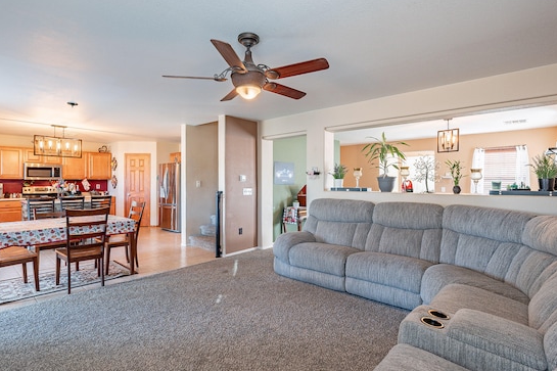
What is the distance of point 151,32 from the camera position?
2227 mm

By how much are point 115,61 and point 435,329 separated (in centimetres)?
325

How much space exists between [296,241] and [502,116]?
4270 mm

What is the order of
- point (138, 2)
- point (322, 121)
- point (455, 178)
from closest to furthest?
point (138, 2)
point (455, 178)
point (322, 121)

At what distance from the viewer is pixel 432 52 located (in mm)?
2614

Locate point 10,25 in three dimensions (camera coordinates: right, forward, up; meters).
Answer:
(-1.93, 2.10, 1.16)

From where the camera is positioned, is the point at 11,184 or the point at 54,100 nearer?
the point at 54,100

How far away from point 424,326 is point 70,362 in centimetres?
234

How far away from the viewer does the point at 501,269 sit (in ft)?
8.63

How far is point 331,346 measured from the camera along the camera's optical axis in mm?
2309

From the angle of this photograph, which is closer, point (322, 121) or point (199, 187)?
point (322, 121)

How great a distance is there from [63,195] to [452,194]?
8176 mm

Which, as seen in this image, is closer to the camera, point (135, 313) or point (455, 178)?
point (135, 313)

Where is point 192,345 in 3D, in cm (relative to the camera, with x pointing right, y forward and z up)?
(-66, 230, -124)

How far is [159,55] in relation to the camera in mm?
2636

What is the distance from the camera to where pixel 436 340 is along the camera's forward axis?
151 cm

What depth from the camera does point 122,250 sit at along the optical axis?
17.9ft

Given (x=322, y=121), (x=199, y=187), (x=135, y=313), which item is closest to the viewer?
(x=135, y=313)

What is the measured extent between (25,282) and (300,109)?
4397 mm

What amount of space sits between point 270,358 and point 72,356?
144 cm

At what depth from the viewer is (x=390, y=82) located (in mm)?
3398

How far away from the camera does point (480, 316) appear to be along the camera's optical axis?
1.60 meters

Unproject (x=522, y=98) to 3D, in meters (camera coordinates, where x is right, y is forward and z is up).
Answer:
(2.50, 3.05, 0.89)
